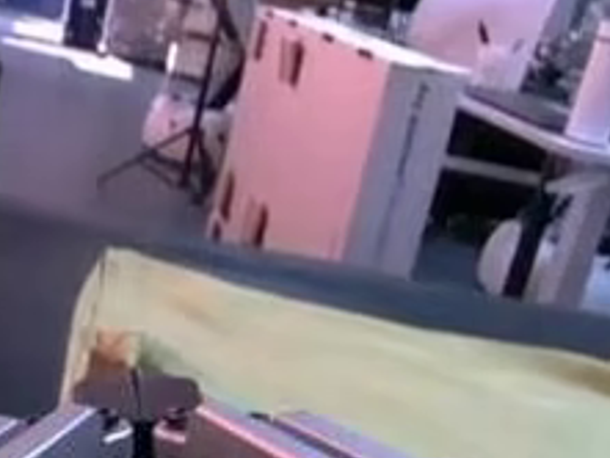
> What's the range from the camera to the spot at (313, 166)?
1. 2.8ft 2. 4.9ft
2
> What's the range from the camera to the spot at (332, 293)?
1. 2.0ft 2. 4.2ft
1
> What's the range from the camera to the spot at (153, 307)?
1. 0.5ft 2. 1.7ft 3. 0.9ft 4. 0.3ft
2
> What's the range from the camera to the spot at (269, 26)?
1. 58.6ft 2. 12.6ft 3. 5.8ft 4. 27.1ft
3
> What's the range from the camera to the spot at (241, 161)?
1. 1.5ft 2. 3.1ft 3. 6.2ft 4. 12.3ft
3
